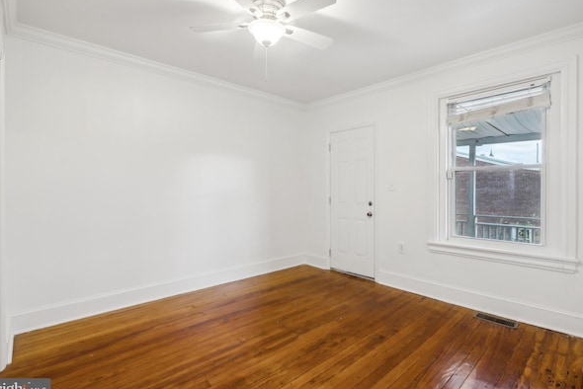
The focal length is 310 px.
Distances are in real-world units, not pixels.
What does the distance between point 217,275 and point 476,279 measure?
9.67ft

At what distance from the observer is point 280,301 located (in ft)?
11.2

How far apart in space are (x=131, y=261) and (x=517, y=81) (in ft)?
13.9

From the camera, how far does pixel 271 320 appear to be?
2.94m

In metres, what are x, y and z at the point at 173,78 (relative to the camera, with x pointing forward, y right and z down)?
(3.57, -1.35, -1.34)

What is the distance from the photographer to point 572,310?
260 cm

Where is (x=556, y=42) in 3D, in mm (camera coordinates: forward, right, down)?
(2648, 2331, -1334)

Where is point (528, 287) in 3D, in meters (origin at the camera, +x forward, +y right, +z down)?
(2.84, 2.20, 0.86)

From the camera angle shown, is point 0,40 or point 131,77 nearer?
point 0,40

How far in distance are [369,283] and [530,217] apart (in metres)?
1.90

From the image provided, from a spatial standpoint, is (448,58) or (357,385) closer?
(357,385)

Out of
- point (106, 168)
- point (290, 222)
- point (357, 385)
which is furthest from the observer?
point (290, 222)

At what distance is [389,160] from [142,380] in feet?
10.8

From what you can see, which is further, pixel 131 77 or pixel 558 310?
pixel 131 77

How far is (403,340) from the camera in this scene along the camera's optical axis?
2.55 m

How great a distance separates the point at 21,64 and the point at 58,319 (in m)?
2.26

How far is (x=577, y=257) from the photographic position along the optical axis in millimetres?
2584

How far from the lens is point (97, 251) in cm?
309

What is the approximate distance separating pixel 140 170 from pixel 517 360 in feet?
12.3

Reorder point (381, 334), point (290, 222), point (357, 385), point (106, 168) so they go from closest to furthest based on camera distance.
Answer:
1. point (357, 385)
2. point (381, 334)
3. point (106, 168)
4. point (290, 222)

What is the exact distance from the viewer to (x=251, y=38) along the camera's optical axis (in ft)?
9.23

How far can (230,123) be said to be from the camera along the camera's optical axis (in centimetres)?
410

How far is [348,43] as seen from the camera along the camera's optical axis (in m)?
2.86
